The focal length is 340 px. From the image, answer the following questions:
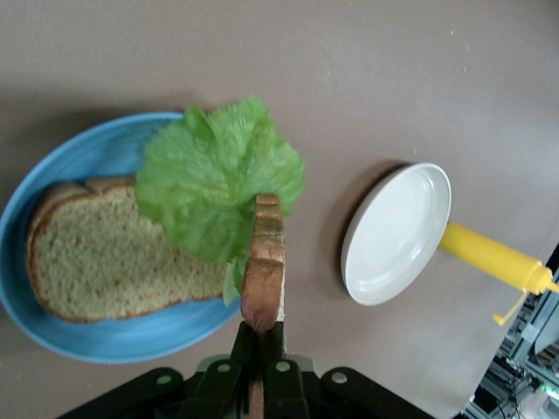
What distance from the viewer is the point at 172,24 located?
21.4 centimetres

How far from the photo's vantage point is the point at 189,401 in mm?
92

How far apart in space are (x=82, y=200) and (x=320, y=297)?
11.74 inches

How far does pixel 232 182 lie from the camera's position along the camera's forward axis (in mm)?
149

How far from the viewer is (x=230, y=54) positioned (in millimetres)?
242

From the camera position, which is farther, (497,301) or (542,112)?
(497,301)

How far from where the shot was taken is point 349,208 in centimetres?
38.8

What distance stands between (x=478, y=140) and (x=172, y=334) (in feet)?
1.581

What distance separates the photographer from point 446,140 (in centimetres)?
44.5

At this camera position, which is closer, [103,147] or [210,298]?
[103,147]

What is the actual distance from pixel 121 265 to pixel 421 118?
0.351 metres

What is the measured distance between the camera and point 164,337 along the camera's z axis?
291mm

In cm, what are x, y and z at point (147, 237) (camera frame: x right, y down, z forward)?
(-9.7, 1.8, 24.2)

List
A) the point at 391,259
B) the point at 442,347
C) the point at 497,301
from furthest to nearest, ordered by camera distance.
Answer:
the point at 497,301 > the point at 442,347 > the point at 391,259

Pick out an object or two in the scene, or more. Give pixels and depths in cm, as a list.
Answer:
- blue plate (79, 335): 24.9 cm
- green lettuce leaf (219, 188): 14.9 cm
- held slice (264, 262): 12.7 cm

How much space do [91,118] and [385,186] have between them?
288 mm

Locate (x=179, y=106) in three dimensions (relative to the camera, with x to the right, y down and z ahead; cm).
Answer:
(-7.2, -7.5, 23.7)

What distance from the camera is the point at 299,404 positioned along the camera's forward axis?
0.090m
